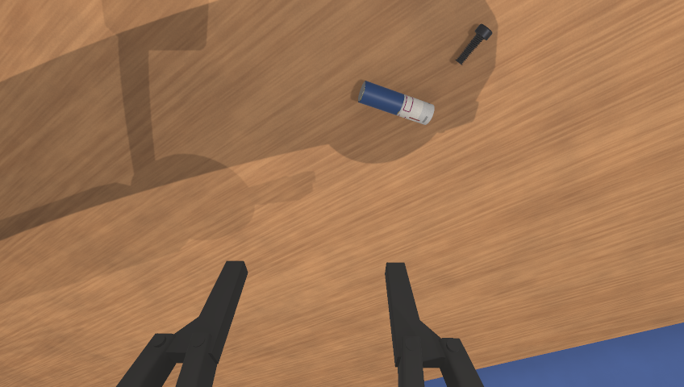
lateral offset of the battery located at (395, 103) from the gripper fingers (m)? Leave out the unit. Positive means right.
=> +0.046
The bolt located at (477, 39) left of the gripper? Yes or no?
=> no
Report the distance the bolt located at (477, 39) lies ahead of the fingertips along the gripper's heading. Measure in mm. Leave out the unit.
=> 107
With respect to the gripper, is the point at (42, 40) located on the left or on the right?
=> left
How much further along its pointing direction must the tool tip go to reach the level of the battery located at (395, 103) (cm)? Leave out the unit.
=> 9.7
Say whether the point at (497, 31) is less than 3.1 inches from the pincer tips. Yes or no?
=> no
